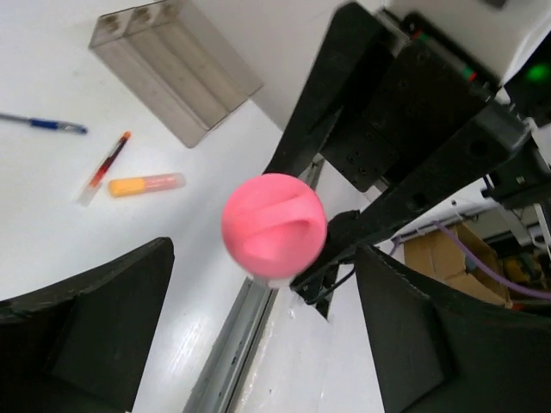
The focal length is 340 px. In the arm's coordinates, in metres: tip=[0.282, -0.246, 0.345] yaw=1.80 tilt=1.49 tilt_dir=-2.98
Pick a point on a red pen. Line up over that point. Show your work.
Red pen: at (92, 187)
Spot straight below the gripper: (261, 247)
Gap right in the picture ≈ -0.046 m
Gap up in the picture ≈ 0.203 m
Picture right, in the arm's axes = (cos(yaw), sin(yaw)) = (cos(1.80), sin(1.80)) = (-0.227, 0.974)
Picture up, in the arm's axes = (-sin(yaw), cos(yaw)) = (-0.974, -0.227)
Move = gap right × picture right + gap up × picture up = -0.046 × (-0.227, 0.974) + 0.203 × (-0.974, -0.227) = (-0.187, -0.091) m
Goal = tip + move = (0.282, -0.246) + (-0.187, -0.091) = (0.095, -0.337) m
Distance to move = √((-0.187)² + (-0.091)²) = 0.208 m
Lined up before moving (within 0.02 m)? 0.208 ≥ 0.02, so no
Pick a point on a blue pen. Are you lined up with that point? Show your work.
Blue pen: at (54, 125)
Spot straight below the gripper: (261, 247)
Gap right in the picture ≈ -0.115 m
Gap up in the picture ≈ 0.268 m
Picture right, in the arm's axes = (cos(yaw), sin(yaw)) = (cos(1.80), sin(1.80)) = (-0.227, 0.974)
Picture up, in the arm's axes = (-sin(yaw), cos(yaw)) = (-0.974, -0.227)
Move = gap right × picture right + gap up × picture up = -0.115 × (-0.227, 0.974) + 0.268 × (-0.974, -0.227) = (-0.235, -0.173) m
Goal = tip + move = (0.282, -0.246) + (-0.235, -0.173) = (0.047, -0.419) m
Distance to move = √((-0.235)² + (-0.173)²) = 0.292 m
Lined up (within 0.02 m)? 0.292 ≥ 0.02, so no
